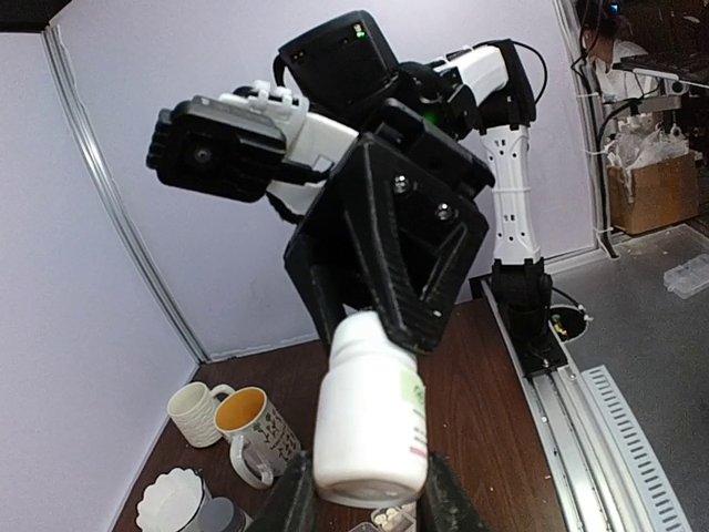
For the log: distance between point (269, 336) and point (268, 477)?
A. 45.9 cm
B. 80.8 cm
A
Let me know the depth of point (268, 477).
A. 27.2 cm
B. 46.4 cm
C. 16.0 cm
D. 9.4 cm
B
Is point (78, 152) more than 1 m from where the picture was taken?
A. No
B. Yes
A
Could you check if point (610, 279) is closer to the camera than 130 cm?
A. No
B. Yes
B
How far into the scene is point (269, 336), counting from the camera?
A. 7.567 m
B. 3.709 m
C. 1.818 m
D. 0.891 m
D
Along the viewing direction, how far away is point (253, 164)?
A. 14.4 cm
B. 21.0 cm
A
